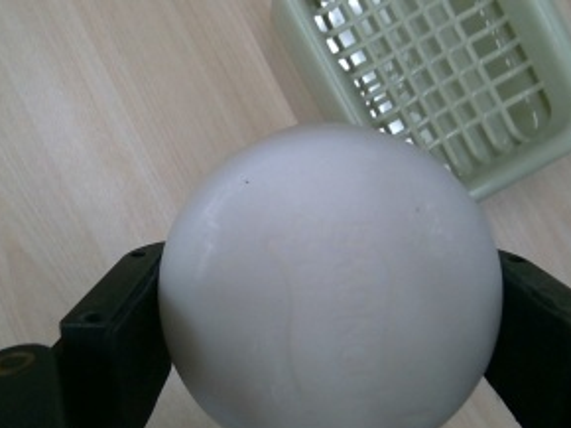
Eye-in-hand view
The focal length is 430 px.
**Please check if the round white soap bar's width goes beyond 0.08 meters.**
no

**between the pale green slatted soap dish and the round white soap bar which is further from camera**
pale green slatted soap dish

